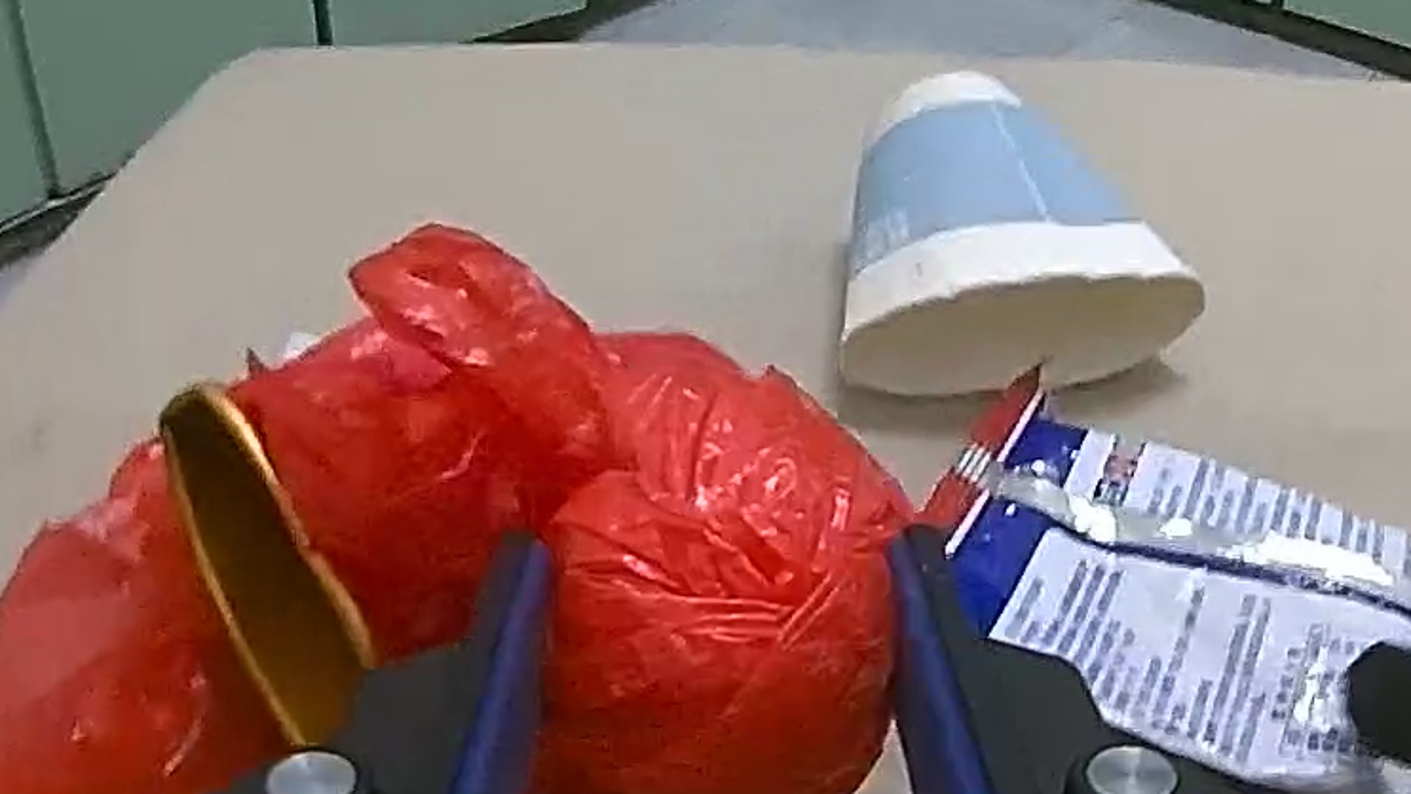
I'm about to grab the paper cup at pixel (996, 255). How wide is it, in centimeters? roughly 7.6 cm
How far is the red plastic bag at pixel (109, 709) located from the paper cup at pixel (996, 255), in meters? roughly 0.192 m
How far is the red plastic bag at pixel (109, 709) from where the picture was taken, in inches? roughly 4.9 in
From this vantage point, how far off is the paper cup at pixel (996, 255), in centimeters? roughly 24.7 cm
